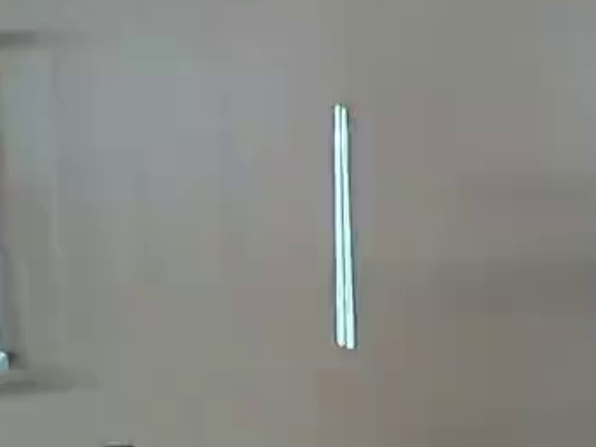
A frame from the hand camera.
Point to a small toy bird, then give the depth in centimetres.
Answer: I don't see a small toy bird.
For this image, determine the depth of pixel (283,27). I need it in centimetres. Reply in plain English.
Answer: 62.5 cm.
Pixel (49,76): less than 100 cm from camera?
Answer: Yep.
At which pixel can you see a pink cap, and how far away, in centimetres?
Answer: I don't see a pink cap.
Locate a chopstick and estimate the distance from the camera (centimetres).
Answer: (342,228), 64.2 cm
